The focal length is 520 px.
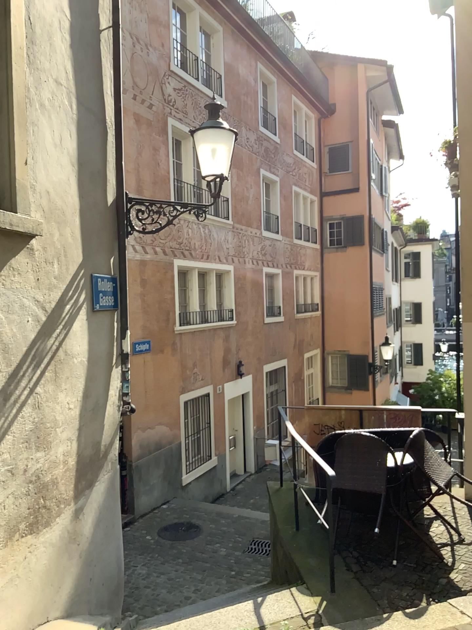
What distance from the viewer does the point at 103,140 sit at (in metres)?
4.61

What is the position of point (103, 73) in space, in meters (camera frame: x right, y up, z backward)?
(-1.19, 2.12, -4.66)

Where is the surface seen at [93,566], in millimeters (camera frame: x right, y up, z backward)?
(-1249, -2198, -4559)

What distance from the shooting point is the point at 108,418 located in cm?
470

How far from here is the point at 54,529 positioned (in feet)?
12.2

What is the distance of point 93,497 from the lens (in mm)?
4445

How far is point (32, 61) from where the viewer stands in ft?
11.5

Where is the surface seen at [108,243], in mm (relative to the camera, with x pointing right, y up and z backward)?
(-1147, 618, -4664)

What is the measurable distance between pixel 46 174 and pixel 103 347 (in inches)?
62.0

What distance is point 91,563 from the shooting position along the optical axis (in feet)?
14.7

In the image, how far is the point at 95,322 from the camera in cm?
441

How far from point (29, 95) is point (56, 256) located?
1.06 m

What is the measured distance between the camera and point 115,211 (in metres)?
4.78

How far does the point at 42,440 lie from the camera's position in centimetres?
355

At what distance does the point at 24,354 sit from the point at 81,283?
0.95 meters
